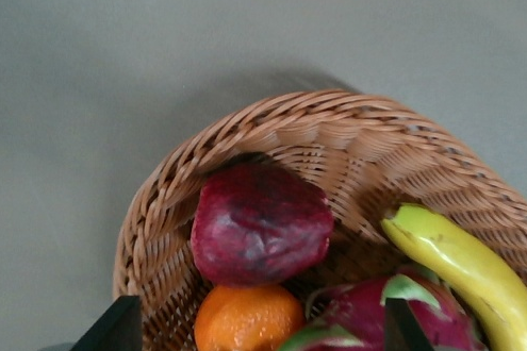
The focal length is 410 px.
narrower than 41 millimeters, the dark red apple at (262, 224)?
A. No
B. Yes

A. No

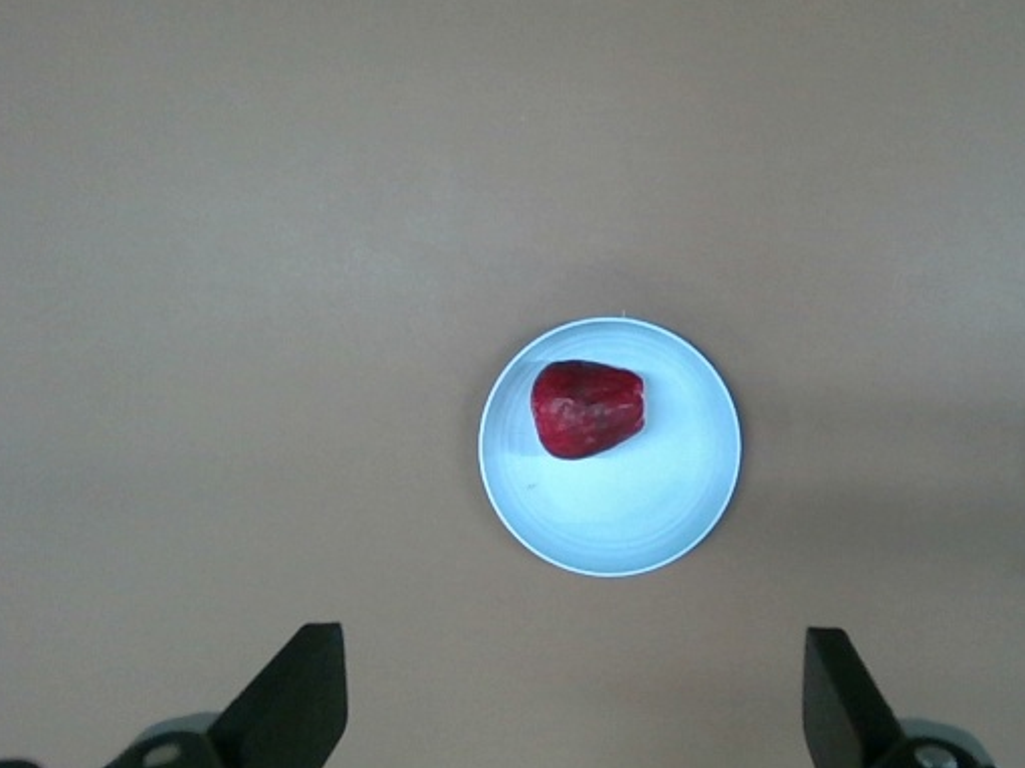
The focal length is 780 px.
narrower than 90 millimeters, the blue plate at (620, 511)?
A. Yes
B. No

B. No

